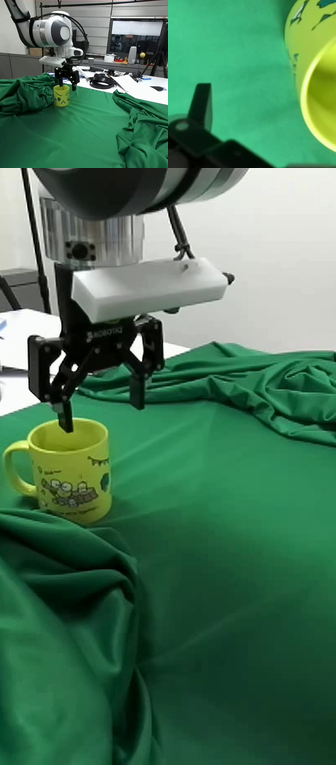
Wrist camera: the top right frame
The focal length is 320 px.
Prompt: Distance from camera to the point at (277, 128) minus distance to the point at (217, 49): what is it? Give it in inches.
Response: 1.6 inches

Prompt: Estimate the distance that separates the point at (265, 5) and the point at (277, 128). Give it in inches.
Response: 4.6 inches

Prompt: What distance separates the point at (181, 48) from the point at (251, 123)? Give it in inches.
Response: 3.7 inches

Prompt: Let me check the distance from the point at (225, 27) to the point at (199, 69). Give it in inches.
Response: 1.7 inches

